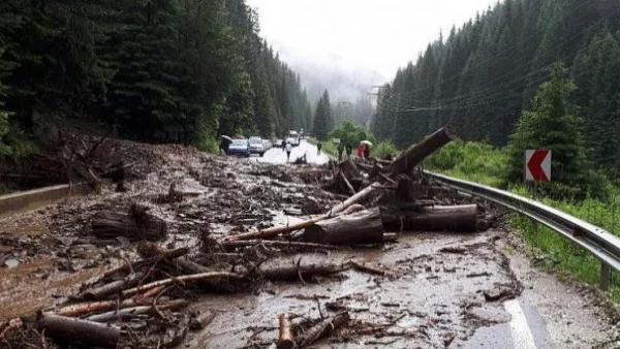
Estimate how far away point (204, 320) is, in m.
5.086
